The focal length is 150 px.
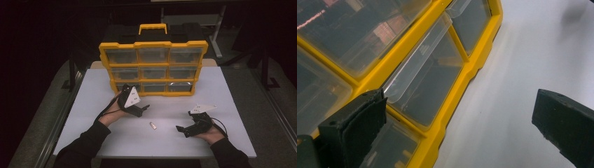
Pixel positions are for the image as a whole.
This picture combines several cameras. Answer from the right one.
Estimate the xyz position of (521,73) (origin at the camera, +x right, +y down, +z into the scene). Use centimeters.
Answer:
(10.2, -1.5, 20.4)

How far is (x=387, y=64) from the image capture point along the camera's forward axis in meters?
0.126

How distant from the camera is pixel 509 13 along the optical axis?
0.304 metres

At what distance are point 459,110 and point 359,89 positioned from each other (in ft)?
0.436

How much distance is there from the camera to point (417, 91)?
0.520 feet

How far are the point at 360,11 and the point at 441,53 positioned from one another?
3.67 inches

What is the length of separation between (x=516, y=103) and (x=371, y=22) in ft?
0.563

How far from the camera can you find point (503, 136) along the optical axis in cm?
16.4

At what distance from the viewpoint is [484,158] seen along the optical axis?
15.8 cm

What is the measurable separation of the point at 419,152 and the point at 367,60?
0.359 feet

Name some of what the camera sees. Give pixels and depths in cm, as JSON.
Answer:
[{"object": "bottom-row drawer", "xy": [426, 80], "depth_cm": 16.8}]

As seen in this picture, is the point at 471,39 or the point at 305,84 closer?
the point at 305,84

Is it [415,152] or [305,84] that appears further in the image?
[415,152]

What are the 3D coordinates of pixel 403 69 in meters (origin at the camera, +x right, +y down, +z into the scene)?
(-0.037, -0.013, 0.134)

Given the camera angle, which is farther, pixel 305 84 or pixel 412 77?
pixel 412 77

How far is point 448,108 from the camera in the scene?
0.628 ft

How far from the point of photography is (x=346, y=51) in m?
0.109

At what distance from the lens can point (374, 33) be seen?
122 millimetres
